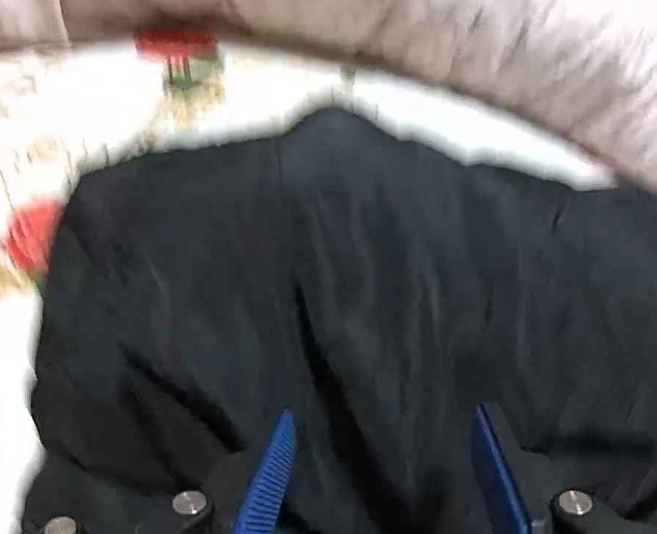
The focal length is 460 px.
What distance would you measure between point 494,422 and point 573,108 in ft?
1.698

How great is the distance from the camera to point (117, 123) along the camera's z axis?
32.5cm

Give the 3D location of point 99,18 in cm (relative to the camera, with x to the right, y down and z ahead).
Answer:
(-25.3, -26.7, 38.9)

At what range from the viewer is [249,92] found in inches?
15.46

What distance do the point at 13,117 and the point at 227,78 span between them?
0.205 m

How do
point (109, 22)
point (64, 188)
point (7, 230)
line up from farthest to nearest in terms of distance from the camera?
point (109, 22) > point (64, 188) > point (7, 230)

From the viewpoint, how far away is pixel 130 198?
0.646 ft

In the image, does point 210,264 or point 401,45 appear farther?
point 401,45

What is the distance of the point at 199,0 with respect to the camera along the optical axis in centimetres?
40.6

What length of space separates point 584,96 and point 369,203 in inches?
17.19

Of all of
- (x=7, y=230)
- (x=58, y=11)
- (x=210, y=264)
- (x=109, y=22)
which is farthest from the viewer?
(x=109, y=22)

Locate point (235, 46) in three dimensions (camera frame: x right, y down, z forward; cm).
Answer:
(-10.7, -24.0, 44.8)

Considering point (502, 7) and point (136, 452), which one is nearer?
point (136, 452)

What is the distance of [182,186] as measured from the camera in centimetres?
20.2

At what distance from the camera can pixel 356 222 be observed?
0.599 feet

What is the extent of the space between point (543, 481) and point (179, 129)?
342mm

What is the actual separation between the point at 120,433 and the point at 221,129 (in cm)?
26.3

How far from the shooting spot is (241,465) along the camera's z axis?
0.087m

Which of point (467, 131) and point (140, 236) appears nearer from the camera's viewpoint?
point (140, 236)

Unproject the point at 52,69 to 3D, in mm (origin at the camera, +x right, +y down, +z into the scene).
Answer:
(-275, -194, 355)

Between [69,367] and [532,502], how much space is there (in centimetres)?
16.3

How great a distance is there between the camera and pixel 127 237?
0.605ft

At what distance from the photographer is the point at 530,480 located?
7.5cm
